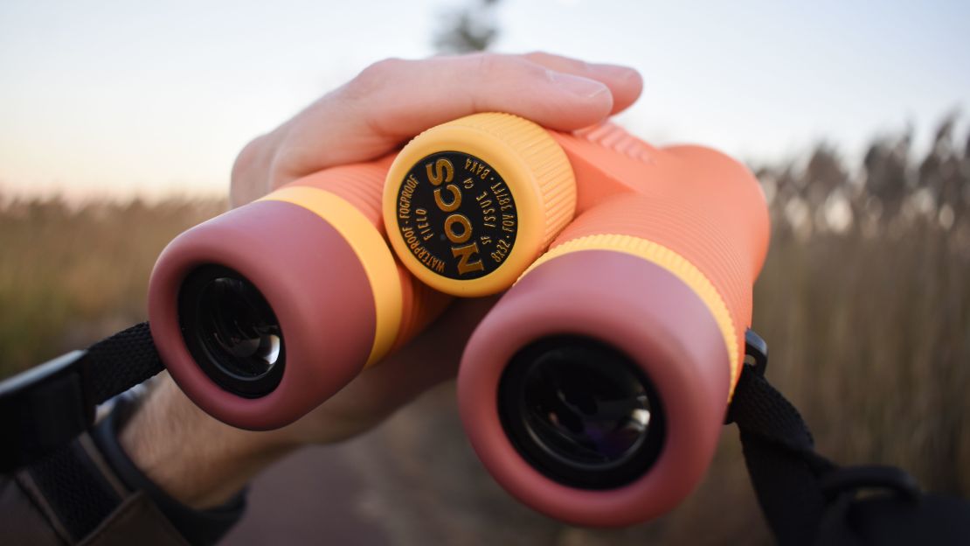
the binocular lens glass at (582, 412) width (real):
22 mm
the pink eyecup at (636, 332) width:
42 mm
